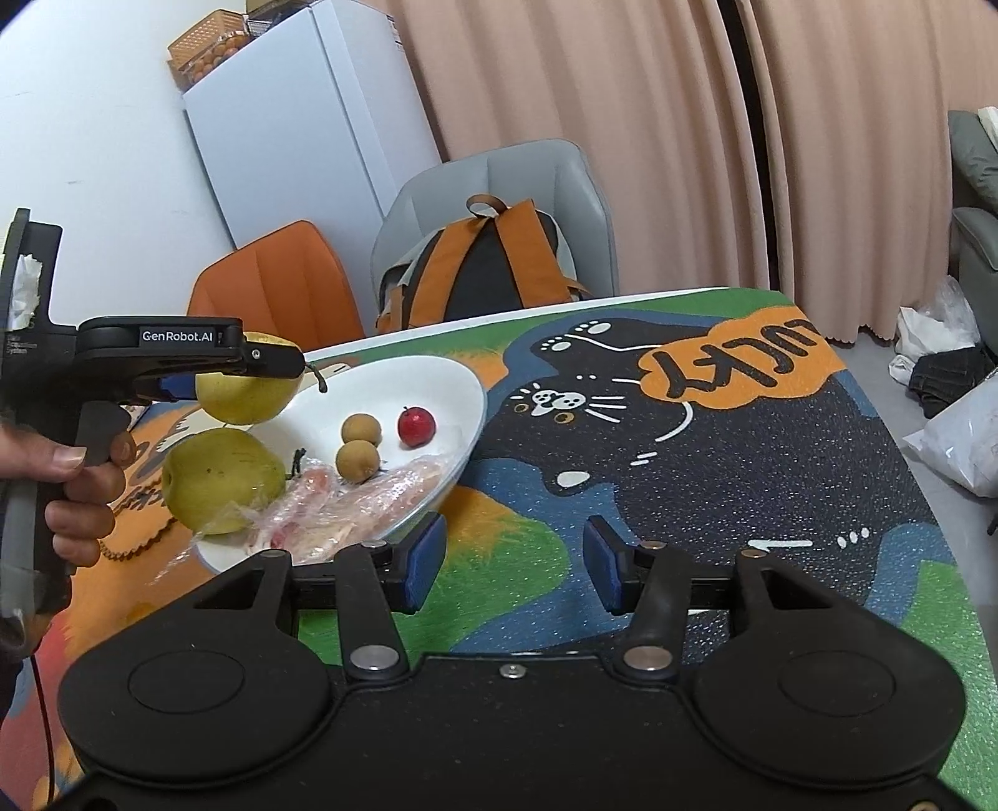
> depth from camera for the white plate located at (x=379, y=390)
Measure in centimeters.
34.1
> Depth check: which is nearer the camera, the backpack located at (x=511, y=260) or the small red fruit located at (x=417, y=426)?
small red fruit
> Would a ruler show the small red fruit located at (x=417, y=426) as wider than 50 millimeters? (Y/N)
N
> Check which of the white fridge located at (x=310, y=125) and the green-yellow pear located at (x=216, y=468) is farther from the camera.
white fridge
